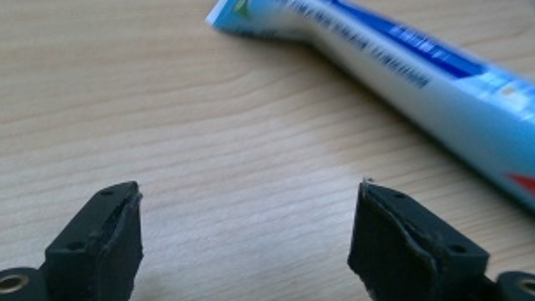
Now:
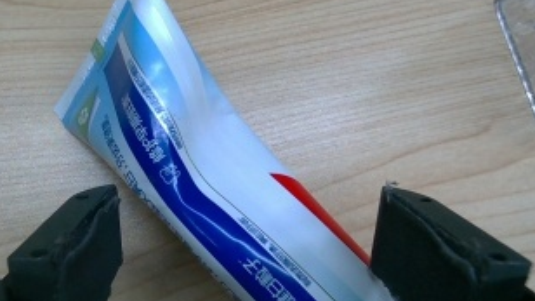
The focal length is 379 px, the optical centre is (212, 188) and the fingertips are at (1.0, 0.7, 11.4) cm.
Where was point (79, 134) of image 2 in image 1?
[233, 24]
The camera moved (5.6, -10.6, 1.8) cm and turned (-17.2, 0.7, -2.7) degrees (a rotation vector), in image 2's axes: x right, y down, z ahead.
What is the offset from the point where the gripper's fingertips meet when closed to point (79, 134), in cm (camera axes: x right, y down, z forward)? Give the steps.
Match in image 1: (233, 24)
Lens distortion: small
With the camera's turn undone = (233, 24) rotated by (17.2, -0.7, 2.7) degrees = (245, -135)
Parallax in y = -135 − 134 = -269 px
Pixels from centre = -135 − 188 = -323 px
Depth = (focal length × move down − pixels from centre × move ahead) / parallax = (379 × (-10.6) − (-323) × 1.8) / (-269) = (-4017.4 − (-581.4)) / (-269) = -3436 / (-269) = 12.8 cm
Right of the camera = (x − centre x) × depth / focal length = (79 − 212) × 12.8 / 379 = -4.5 cm
Down from the camera = (y − centre y) × depth / focal length = (134 − 188) × 12.8 / 379 = -1.8 cm
Offset = (right, down, depth) − fingertips = (-4.5, -1.8, 12.8) − (1.0, 0.7, 11.4) = (-5.5, -2.5, 1.4) cm
Between the fingers? no
